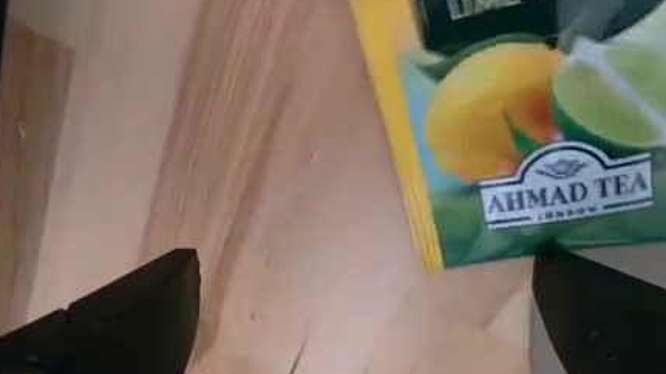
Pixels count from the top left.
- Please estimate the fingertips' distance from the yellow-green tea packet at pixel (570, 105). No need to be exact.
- 5 centimeters
